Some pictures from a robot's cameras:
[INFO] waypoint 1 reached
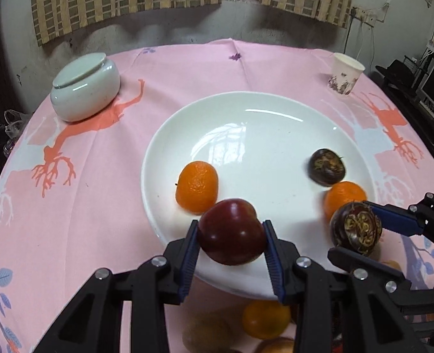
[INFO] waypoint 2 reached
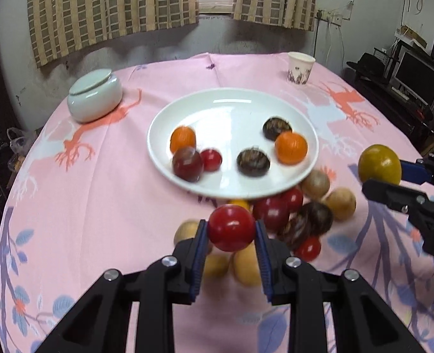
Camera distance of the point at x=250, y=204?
8.3 inches
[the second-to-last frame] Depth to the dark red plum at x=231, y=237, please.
3.8 inches
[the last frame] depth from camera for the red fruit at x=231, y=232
4.1 inches
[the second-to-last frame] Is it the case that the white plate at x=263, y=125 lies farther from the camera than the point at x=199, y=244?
yes
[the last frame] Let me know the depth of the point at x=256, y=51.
37.5 inches
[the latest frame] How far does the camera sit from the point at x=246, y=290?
6.7 inches
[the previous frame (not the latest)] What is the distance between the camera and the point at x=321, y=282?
2.4 inches
